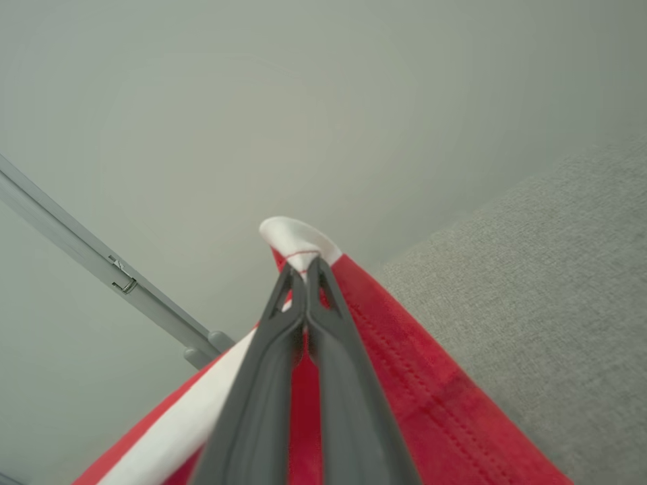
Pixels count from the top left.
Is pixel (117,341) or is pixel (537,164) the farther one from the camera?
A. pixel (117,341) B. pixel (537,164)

A

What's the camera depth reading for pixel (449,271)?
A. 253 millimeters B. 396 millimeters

A

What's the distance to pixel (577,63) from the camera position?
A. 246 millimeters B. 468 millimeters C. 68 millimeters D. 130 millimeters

B

